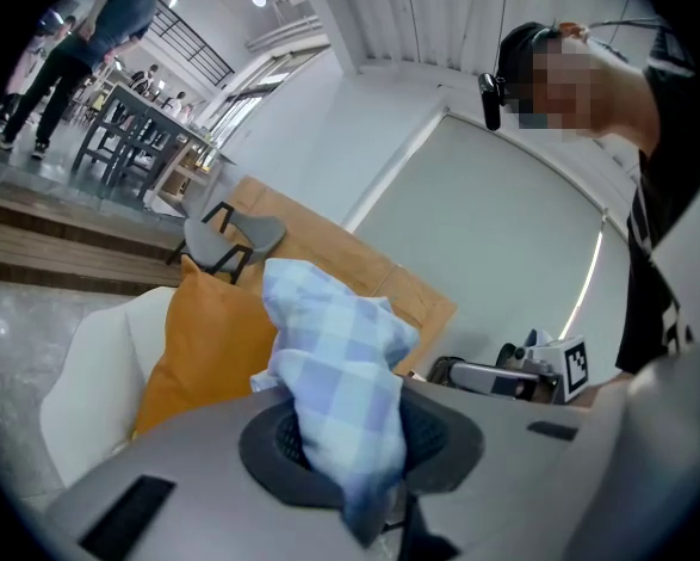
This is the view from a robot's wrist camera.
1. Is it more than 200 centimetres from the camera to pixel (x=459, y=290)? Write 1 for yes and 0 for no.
0
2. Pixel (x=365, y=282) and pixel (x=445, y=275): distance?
54.7 centimetres
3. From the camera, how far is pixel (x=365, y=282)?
102.0 centimetres
